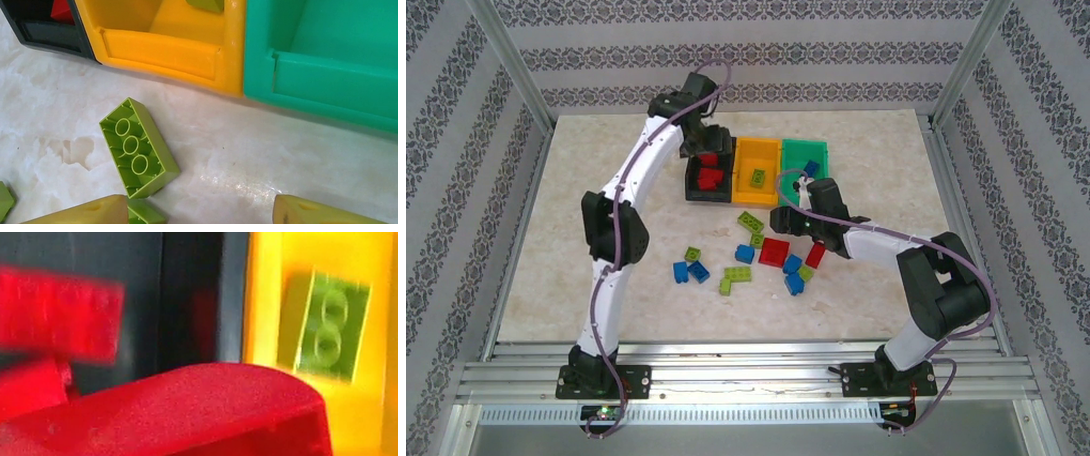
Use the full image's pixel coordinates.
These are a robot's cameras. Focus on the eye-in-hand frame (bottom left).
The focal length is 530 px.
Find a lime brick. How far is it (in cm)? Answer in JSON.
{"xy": [326, 323], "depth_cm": 23.9}
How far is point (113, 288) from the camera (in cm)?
22.2
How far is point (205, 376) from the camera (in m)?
0.09
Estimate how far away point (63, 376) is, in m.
0.21
